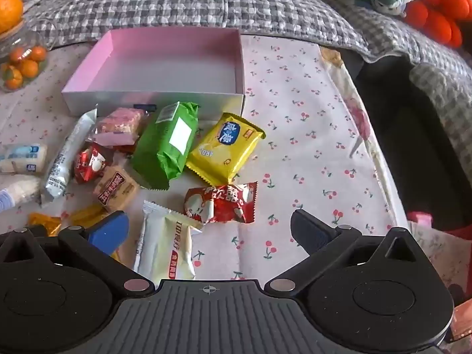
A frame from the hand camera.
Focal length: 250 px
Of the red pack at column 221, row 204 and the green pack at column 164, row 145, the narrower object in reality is the red pack.
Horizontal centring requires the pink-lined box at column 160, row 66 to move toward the right.
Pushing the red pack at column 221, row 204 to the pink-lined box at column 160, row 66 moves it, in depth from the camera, farther
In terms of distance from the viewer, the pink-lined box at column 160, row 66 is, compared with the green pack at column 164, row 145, farther.
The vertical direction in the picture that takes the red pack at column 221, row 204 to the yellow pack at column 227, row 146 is up.
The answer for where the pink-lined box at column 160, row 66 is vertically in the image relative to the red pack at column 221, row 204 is up.
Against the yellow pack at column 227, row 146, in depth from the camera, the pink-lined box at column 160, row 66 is farther.
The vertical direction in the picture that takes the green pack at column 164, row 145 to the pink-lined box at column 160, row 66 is up.
